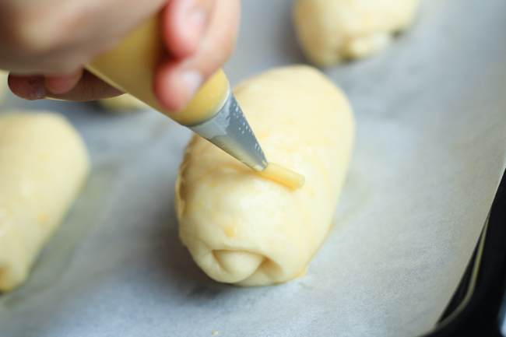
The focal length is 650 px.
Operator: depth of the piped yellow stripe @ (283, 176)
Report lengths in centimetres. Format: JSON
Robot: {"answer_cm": 26.5}
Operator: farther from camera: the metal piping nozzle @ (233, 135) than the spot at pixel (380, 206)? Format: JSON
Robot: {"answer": false}
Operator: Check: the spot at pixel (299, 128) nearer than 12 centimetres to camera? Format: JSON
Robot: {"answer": false}
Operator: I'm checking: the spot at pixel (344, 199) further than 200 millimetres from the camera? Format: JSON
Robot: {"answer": true}
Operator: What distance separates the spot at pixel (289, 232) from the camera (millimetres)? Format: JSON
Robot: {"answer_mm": 267}
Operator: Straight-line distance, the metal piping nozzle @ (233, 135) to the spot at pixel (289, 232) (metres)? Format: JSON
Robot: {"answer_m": 0.059}
